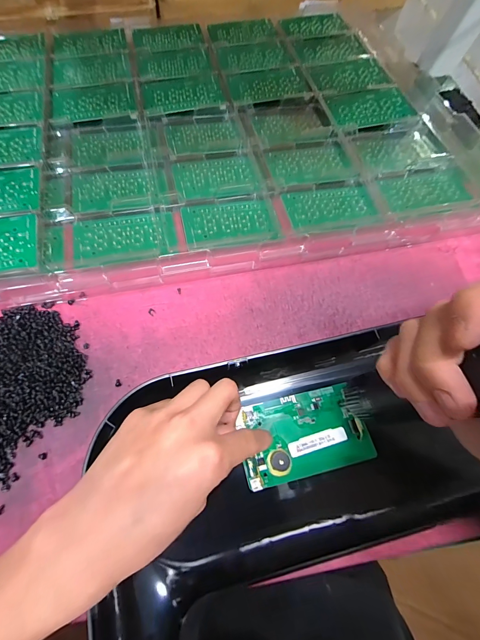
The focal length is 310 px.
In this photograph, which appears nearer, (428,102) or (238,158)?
(238,158)

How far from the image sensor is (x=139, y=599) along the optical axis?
0.226 metres

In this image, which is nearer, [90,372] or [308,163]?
[90,372]

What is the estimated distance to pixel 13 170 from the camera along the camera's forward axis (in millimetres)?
299

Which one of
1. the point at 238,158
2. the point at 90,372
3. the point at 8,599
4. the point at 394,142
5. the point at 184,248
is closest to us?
the point at 8,599

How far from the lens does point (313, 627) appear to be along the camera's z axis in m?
0.379

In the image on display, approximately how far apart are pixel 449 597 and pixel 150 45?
947mm

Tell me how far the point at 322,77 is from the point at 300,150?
5.56 inches

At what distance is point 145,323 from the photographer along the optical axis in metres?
0.294

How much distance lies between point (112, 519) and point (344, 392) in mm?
203

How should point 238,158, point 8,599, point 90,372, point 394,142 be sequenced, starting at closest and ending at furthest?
1. point 8,599
2. point 90,372
3. point 238,158
4. point 394,142

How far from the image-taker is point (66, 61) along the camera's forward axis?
375mm

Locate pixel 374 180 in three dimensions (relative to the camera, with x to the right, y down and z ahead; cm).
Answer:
(15.6, -17.0, 38.0)

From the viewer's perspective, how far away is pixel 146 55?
0.402 metres

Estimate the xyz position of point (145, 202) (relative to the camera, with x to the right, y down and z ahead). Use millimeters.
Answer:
(-108, -136, 329)

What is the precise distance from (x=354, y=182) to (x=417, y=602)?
2.144ft

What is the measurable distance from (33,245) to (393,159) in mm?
426

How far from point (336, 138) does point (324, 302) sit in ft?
0.719

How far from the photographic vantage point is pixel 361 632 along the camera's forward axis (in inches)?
15.75

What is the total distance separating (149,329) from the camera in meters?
0.293

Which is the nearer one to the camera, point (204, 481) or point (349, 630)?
point (204, 481)

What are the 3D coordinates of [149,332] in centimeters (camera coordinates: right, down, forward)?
(-8.9, 0.9, 29.3)

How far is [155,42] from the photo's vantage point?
0.414 meters
